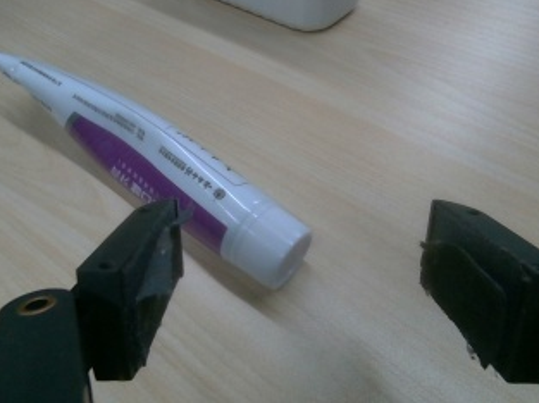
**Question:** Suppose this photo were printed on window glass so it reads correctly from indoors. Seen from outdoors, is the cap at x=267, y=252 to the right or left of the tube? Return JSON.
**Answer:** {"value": "left"}

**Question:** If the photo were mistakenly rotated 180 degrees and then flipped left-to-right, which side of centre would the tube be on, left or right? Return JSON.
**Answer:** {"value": "left"}

